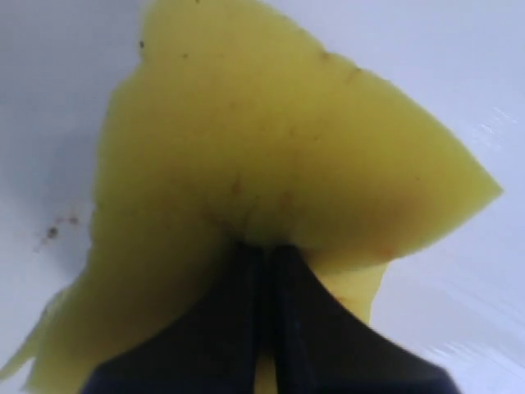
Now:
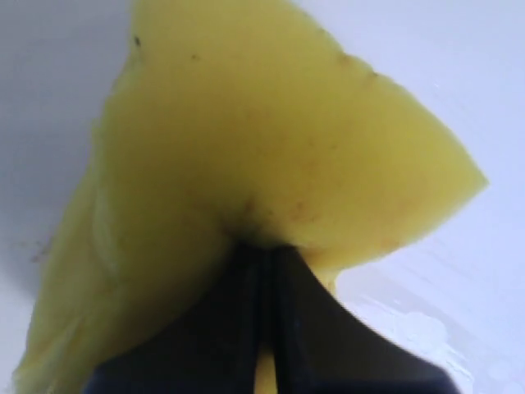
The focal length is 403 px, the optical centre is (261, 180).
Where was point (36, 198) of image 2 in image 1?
[47, 198]
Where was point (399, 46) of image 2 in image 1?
[383, 40]
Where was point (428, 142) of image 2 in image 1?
[422, 134]
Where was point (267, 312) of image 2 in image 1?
on the gripper
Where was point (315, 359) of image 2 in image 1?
on the gripper
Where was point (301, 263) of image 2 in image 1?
on the gripper
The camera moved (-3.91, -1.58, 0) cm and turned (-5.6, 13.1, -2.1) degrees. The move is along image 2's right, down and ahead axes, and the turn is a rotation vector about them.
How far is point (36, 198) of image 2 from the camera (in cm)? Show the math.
Match in image 1: (47, 198)
Lens distortion: small
With the camera's turn undone = (47, 198) rotated by (5.6, -13.1, 2.1) degrees = (-91, 147)
Disparity in x = -91 - 36 = -127 px
Pixels from centre = -91 - 261 = -352 px
Depth = (focal length · move right - pixels from centre · move ahead) / disparity = (403 · (-3.91) - (-352) · 0) / (-127) = (-1575.73 - 0) / (-127) = -1575.73 / (-127) = 12.4 cm
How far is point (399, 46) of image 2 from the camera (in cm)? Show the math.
Match in image 1: (383, 40)
Lens distortion: small
With the camera's turn undone = (383, 40) rotated by (5.6, -13.1, 2.1) degrees = (296, 4)
Disparity in x = 296 - 399 = -103 px
Pixels from centre = 296 - 261 = 35 px
Depth = (focal length · move right - pixels from centre · move ahead) / disparity = (403 · (-3.91) - 35 · 0) / (-103) = (-1575.73 - 0) / (-103) = -1575.73 / (-103) = 15.3 cm
